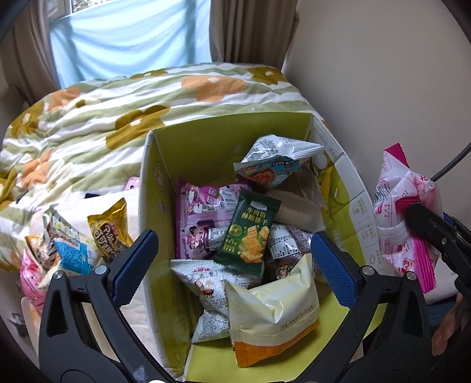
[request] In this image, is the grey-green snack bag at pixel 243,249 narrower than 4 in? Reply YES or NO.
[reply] YES.
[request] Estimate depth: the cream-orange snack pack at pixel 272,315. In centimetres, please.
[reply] Around 11.2 cm.
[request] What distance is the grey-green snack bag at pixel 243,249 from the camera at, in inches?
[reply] Around 7.6 in.
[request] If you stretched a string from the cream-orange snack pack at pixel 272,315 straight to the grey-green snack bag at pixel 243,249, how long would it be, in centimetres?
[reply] Around 8.9 cm.
